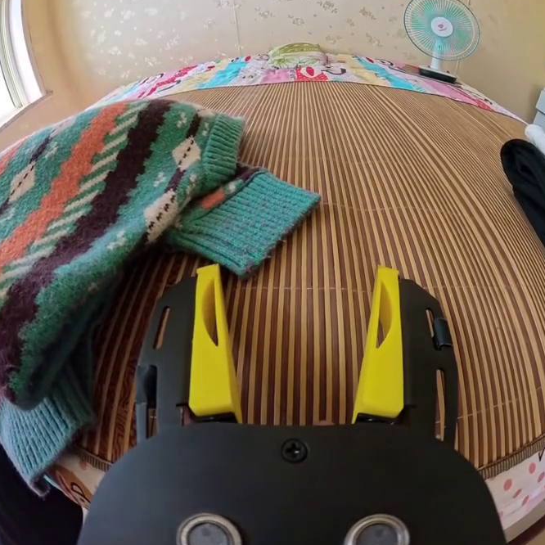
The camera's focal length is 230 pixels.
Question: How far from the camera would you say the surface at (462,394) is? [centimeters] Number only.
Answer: 10

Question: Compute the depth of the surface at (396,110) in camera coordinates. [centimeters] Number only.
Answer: 39

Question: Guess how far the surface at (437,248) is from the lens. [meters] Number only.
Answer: 0.17

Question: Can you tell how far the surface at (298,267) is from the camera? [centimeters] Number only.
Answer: 18

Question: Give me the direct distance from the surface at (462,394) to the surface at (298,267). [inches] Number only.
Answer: 6

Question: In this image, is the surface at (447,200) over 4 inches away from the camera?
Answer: yes

